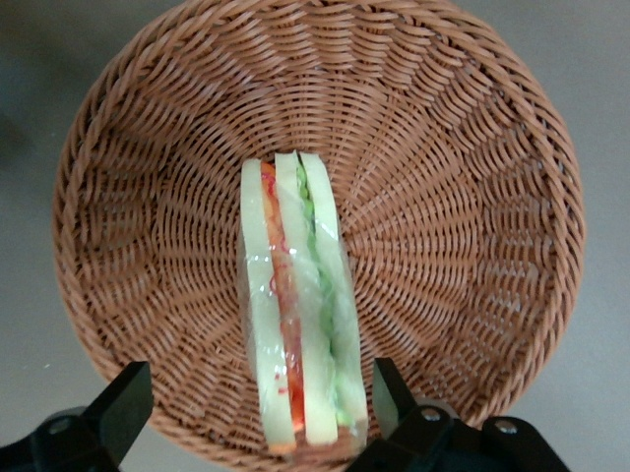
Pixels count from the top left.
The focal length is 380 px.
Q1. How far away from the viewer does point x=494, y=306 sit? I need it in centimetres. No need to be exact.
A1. I'd estimate 24 cm.

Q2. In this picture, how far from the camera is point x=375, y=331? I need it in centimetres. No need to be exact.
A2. 27 cm.

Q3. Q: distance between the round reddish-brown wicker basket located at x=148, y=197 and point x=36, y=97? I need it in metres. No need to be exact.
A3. Around 0.10 m, point to point.

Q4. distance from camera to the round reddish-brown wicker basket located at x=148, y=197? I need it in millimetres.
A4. The camera is 247 mm from the round reddish-brown wicker basket located at x=148, y=197.

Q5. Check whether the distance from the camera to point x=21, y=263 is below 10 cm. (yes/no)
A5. no

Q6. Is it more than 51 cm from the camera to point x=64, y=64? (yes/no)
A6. no

